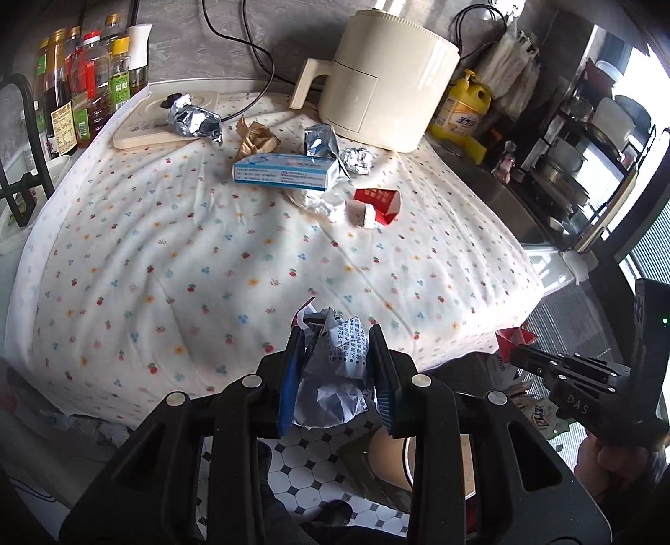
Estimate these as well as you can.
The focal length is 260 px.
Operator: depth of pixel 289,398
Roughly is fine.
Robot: The camera sees pixel 289,398 at a depth of 76 mm.
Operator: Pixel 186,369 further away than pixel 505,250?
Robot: no
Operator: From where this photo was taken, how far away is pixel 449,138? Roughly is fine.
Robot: The camera depth at pixel 449,138 is 644 mm.
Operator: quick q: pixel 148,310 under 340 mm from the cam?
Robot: yes
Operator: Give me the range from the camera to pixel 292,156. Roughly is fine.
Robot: Seen from the camera, pixel 292,156 lies at a depth of 279 mm.
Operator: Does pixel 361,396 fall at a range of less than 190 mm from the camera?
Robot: yes
